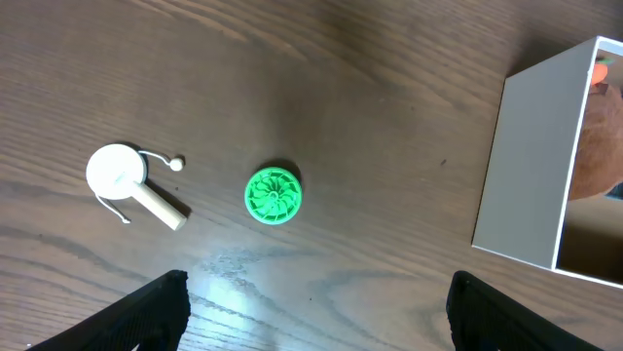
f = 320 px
Input: Left or right of the claw is the green round toy?
Output: left
Input: Do you need to move left to be aligned with the wooden handle?
Output: Yep
Input: The wooden handle — how far ahead of the fingertips along the approach axis (centimeters)?
Output: 17.2
